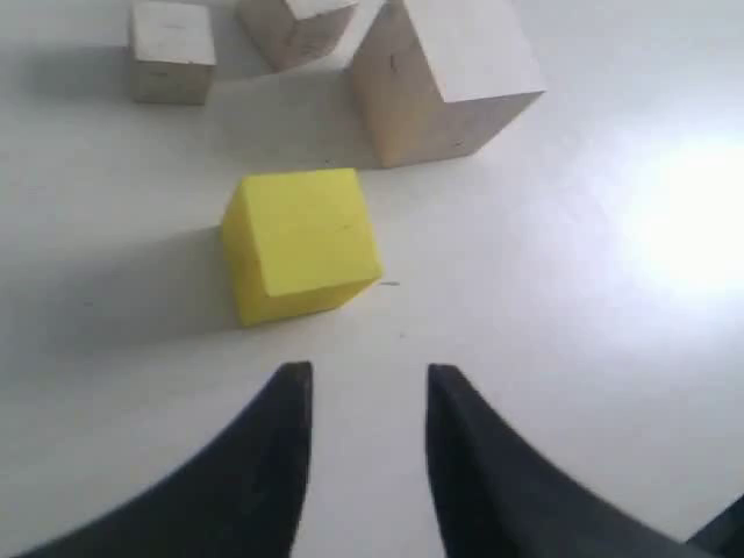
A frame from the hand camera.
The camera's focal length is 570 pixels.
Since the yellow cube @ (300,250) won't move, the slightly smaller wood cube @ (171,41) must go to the right in the image to meet it.
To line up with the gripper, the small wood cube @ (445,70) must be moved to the left in this image.
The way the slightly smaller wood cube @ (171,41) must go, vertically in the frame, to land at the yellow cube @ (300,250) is down.
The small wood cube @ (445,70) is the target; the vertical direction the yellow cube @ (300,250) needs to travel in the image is up.
